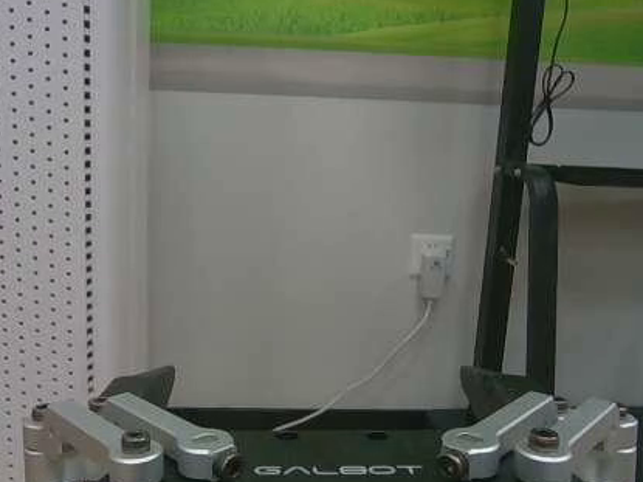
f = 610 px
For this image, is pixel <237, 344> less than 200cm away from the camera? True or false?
True
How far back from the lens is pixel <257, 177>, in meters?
About 1.144m
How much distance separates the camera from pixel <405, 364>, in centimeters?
About 125.3cm
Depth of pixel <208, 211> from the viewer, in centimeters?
About 114.4cm
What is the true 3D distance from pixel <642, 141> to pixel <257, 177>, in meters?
About 0.755m
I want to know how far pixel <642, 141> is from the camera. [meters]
About 1.224m
